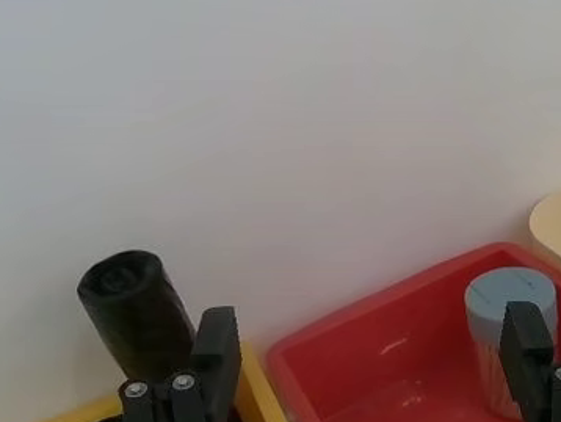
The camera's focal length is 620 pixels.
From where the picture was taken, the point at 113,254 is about 32.8 cm away.
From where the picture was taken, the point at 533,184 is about 42.1 cm away.
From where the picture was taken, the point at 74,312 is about 35.0 cm away.
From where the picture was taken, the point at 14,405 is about 36.1 cm away.
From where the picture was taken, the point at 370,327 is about 39.0 cm away.
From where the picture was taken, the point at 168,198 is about 34.3 cm away.
